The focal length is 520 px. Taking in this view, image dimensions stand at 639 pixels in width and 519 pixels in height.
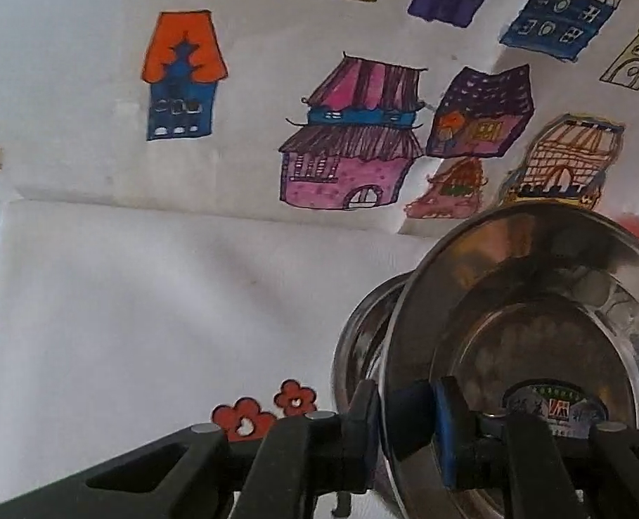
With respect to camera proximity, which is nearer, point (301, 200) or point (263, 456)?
point (263, 456)

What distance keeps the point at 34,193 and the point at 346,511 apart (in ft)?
0.85

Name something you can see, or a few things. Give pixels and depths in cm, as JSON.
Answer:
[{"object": "white tablecloth", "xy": [157, 344], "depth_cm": 26.1}, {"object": "shiny steel plate", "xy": [552, 344], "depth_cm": 18.6}]

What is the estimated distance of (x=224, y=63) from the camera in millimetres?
246

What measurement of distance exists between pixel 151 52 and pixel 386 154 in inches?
5.61

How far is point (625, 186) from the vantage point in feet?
1.08

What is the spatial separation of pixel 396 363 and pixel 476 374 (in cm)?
3.7

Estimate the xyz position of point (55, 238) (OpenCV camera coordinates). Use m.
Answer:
(-0.158, -0.012, 0.283)

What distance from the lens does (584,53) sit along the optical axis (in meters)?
0.25

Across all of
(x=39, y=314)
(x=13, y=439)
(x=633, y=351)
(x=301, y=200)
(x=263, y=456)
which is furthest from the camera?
(x=301, y=200)

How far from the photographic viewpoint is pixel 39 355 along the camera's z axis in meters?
0.24

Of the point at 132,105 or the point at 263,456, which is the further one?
the point at 132,105

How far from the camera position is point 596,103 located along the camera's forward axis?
275 millimetres

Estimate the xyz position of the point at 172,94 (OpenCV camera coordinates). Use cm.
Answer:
(-7.8, -8.4, 25.7)

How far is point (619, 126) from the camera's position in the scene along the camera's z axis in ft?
0.95

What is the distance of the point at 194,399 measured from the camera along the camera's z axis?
0.813 ft

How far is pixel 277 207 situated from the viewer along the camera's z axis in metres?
0.33

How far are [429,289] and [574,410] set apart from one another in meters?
0.08
